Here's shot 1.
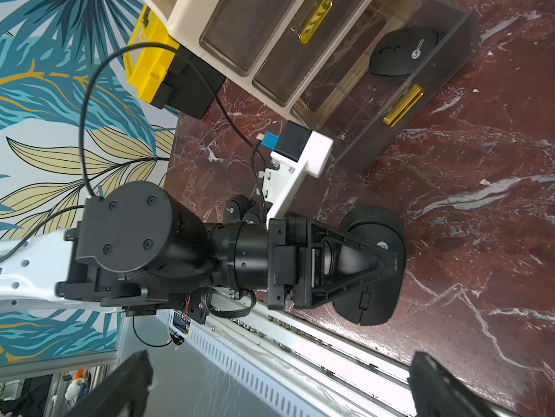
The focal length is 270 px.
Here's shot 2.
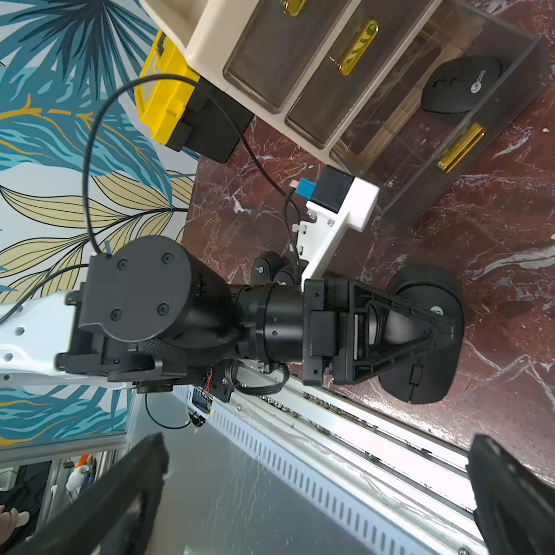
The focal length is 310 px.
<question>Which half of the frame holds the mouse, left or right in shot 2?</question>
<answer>right</answer>
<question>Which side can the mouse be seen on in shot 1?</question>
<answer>right</answer>
